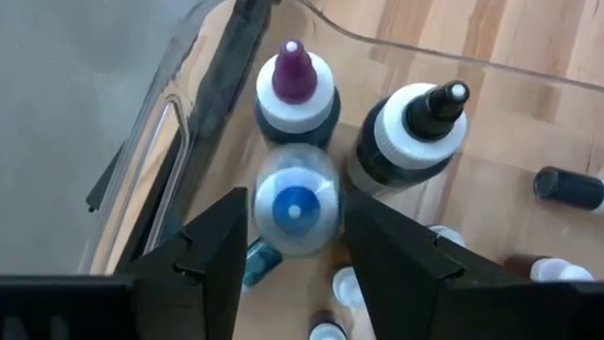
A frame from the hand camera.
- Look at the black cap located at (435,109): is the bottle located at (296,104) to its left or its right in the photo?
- Left.
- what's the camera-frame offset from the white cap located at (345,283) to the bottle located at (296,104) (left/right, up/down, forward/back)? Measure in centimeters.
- Left: 2.5 cm, then up: 7.5 cm, then back: 4.3 cm.
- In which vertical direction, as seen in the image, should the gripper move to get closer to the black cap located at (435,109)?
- Up.
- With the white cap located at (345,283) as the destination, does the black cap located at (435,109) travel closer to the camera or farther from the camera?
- Farther.
